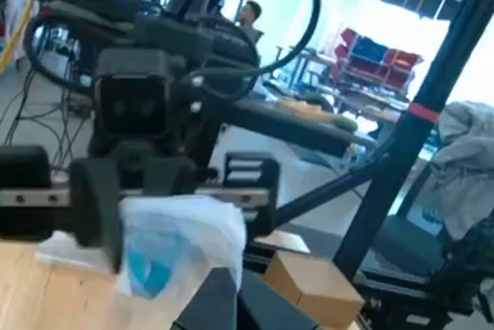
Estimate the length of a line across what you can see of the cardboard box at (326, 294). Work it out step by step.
True span: about 14.4 cm
Edges: (276, 255), (356, 317)
Span in the image = sqrt((356 - 276)^2 + (317 - 255)^2) = 101 px
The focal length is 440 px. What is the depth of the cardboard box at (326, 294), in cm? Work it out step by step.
Distance from the camera = focal length * true span / span in the image = 440 * 14.4 / 101 = 62.7 cm
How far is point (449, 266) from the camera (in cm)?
79.7
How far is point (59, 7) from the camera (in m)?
0.935
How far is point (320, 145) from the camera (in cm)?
103.1
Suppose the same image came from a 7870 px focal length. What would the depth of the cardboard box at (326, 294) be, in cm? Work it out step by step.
Distance from the camera = focal length * true span / span in the image = 7870 * 14.4 / 101 = 1122.1 cm
